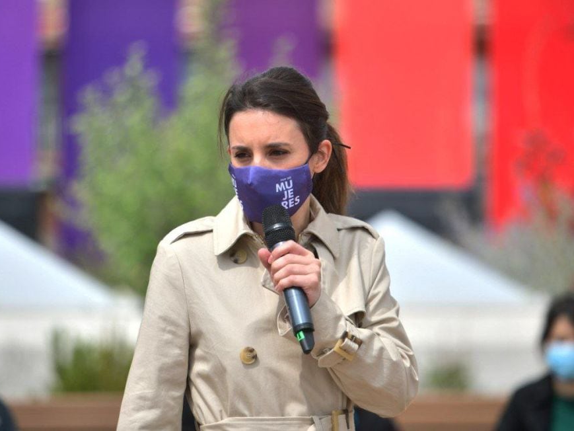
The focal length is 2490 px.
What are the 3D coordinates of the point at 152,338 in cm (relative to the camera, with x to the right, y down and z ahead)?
(-30, 28, 563)

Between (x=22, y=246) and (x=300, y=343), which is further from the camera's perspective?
(x=22, y=246)

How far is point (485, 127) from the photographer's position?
5717 centimetres

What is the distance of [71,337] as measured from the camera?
22952 millimetres

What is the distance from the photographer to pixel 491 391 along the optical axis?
2364 cm

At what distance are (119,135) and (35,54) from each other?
1262cm

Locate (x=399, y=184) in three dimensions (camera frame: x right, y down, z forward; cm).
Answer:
(163, -45, 3598)

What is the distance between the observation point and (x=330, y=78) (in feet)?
134

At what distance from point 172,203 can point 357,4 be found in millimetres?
14452

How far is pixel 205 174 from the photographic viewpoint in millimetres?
23775

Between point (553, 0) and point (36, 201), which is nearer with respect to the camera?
point (553, 0)

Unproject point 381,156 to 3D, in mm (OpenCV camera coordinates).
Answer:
(1346, -833, 35513)

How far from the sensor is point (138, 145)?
2374 cm

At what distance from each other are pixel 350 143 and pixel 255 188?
29.4 meters

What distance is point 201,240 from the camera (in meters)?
5.84

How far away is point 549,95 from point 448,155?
5.50 ft

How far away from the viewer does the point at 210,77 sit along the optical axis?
1042 inches

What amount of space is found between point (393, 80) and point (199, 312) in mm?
30687

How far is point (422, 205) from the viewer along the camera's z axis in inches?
1520

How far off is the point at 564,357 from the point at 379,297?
7147 mm

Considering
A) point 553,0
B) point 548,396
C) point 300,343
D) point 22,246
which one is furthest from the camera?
point 553,0

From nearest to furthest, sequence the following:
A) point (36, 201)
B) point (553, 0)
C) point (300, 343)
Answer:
point (300, 343) < point (553, 0) < point (36, 201)

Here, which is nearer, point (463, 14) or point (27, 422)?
point (27, 422)
